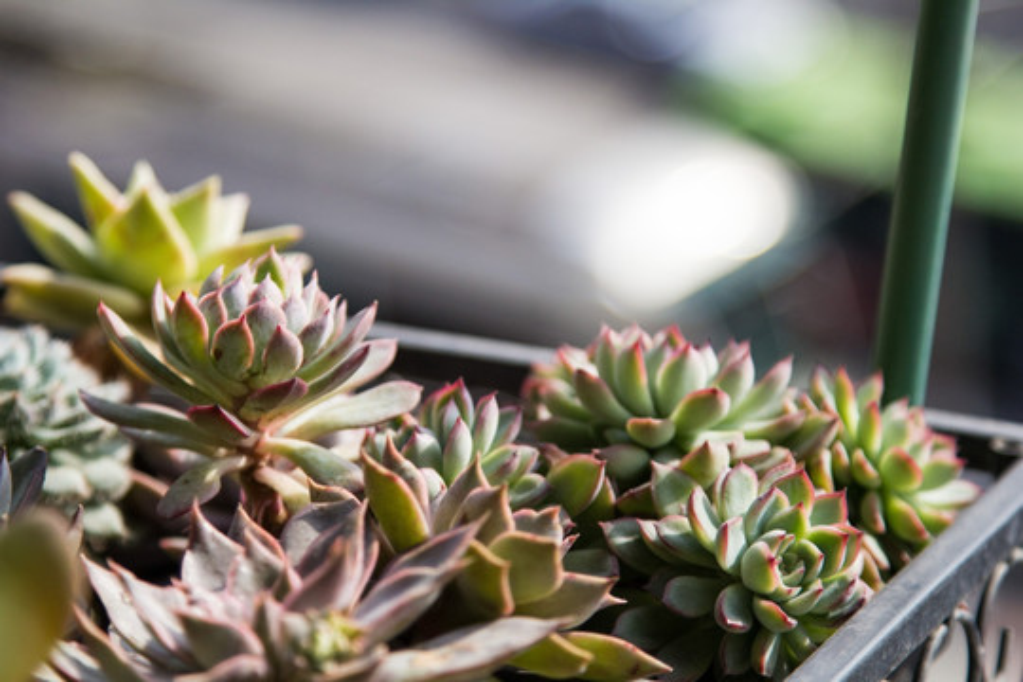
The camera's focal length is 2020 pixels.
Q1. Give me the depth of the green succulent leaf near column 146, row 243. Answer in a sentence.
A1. The green succulent leaf near column 146, row 243 lies at roughly 0.572 metres from the camera.

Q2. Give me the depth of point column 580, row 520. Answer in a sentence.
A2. Point column 580, row 520 lies at roughly 0.477 metres from the camera.

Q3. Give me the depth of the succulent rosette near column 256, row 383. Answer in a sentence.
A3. The succulent rosette near column 256, row 383 lies at roughly 0.444 metres from the camera.

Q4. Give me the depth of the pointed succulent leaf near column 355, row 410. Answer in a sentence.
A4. The pointed succulent leaf near column 355, row 410 lies at roughly 0.465 metres from the camera.

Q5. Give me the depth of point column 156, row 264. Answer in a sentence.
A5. Point column 156, row 264 lies at roughly 0.574 metres from the camera.

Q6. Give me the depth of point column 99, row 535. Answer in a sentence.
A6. Point column 99, row 535 lies at roughly 0.510 metres from the camera.

